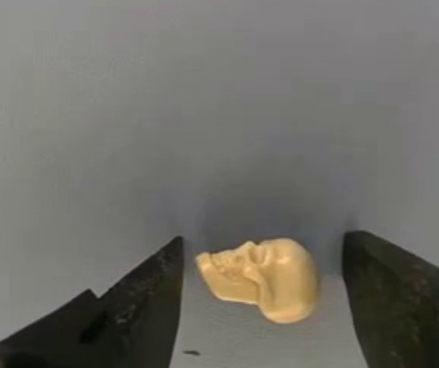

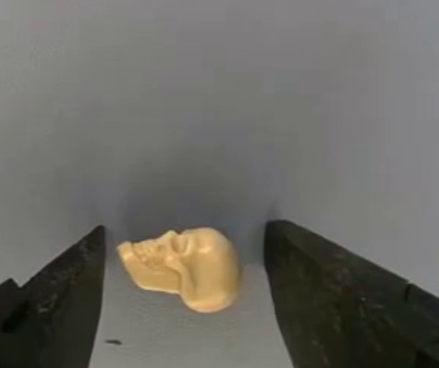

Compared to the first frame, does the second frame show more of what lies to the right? yes
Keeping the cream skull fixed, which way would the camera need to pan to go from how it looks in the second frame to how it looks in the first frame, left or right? left
